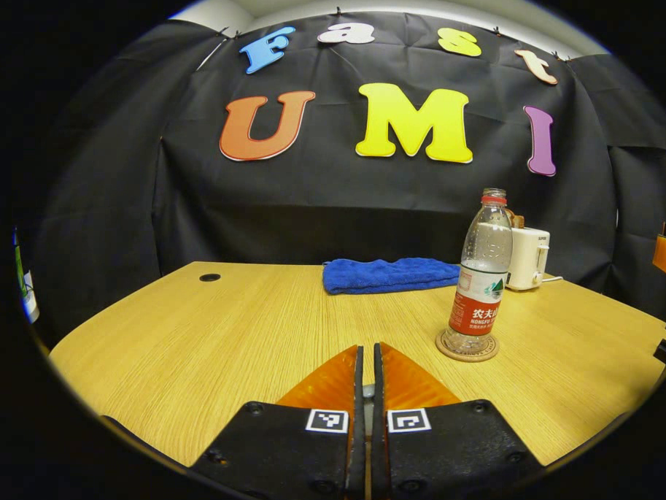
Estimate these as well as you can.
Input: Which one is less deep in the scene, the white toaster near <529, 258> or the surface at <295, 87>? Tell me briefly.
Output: That would be the white toaster near <529, 258>.
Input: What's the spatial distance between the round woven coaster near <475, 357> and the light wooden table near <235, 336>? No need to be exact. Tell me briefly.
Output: Straight line: 31 cm.
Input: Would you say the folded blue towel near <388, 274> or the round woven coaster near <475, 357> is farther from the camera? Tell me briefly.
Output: That's the folded blue towel.
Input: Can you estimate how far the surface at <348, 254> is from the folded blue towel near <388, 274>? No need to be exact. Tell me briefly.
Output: 17 cm or so.
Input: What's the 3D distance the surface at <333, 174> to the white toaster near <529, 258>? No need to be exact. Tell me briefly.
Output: I get 53 cm.
